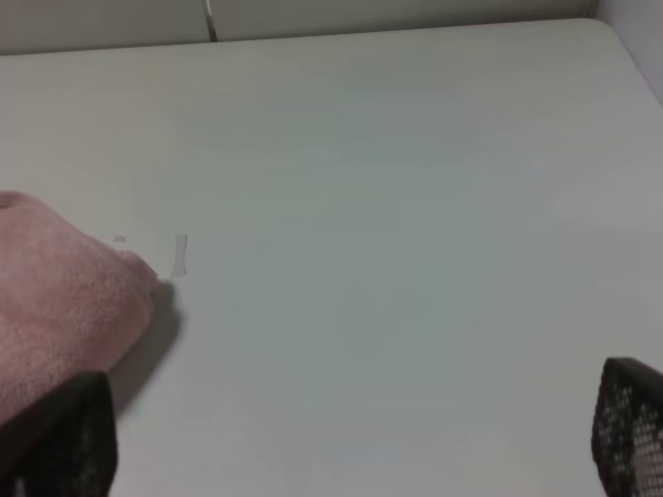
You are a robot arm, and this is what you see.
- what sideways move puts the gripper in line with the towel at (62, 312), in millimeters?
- left 162 millimeters
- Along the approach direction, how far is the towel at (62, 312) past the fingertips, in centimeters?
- about 23.4 centimeters
